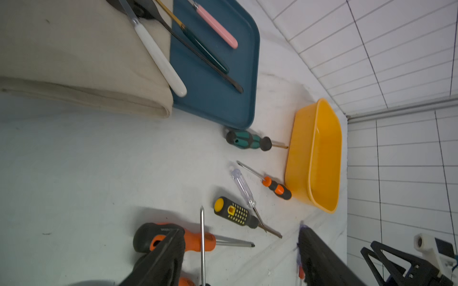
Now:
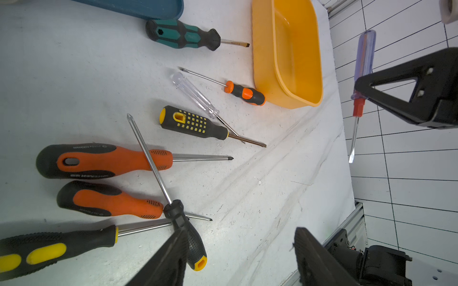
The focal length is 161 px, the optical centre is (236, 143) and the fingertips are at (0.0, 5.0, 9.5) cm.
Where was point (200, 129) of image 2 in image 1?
[241, 220]
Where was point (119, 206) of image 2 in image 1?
out of view
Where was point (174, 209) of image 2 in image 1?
out of view
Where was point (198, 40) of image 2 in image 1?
[257, 146]
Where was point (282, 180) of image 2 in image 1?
[287, 274]
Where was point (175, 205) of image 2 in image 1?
out of view
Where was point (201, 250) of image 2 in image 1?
out of view
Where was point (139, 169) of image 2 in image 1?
[192, 250]
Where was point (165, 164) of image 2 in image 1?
[210, 249]
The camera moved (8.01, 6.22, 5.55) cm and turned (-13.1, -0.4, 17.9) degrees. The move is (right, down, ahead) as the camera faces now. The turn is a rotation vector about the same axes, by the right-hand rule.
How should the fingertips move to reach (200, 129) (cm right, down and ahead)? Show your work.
Same point in image 1: (241, 220)
Lens distortion: small
Corrected for the turn = (241, 220) rotated by (13.1, 0.4, -17.9) degrees = (258, 174)
Disparity in x = 258 - 200 = 58 px
Pixels from centre = 258 - 236 = 22 px
Depth = (focal length × move right - pixels from centre × move ahead) / disparity = (161 × 8.01 - 22 × 5.55) / 58 = (1289.61 - 122.1) / 58 = 1167.51 / 58 = 20.1 cm
Right of the camera = (x - centre x) × depth / focal length = (200 - 236) × 20.1 / 161 = -4.5 cm
Down from the camera = (y - centre y) × depth / focal length = (129 - 143) × 20.1 / 161 = -1.7 cm
From the fingertips = (right, down, depth) - fingertips = (-4.5, -1.7, 20.1) - (0.0, 5.0, 9.5) = (-4.5, -6.7, 10.6) cm
Would closing now pinch that exact spot? no
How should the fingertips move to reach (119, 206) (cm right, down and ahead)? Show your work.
Same point in image 1: out of view, so can't triangulate
Depth ≈ 14.9 cm
Right of the camera ≈ -10.9 cm
Down from the camera ≈ 5.5 cm
From the fingertips = (right, down, depth) - fingertips = (-10.9, 5.5, 14.9) - (0.0, 5.0, 9.5) = (-10.9, 0.5, 5.4) cm
Would closing now pinch that exact spot? no
